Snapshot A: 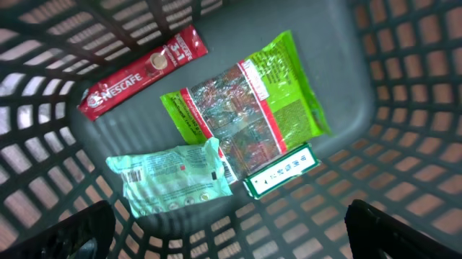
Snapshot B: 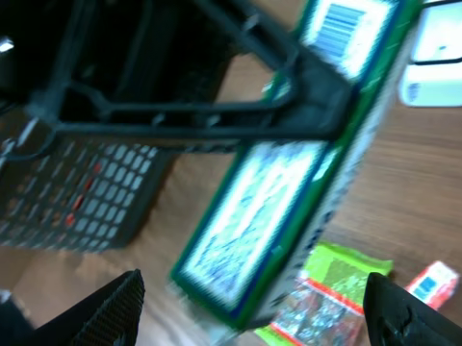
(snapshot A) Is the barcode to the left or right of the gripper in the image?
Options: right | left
left
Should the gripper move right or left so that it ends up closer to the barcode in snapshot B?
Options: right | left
right
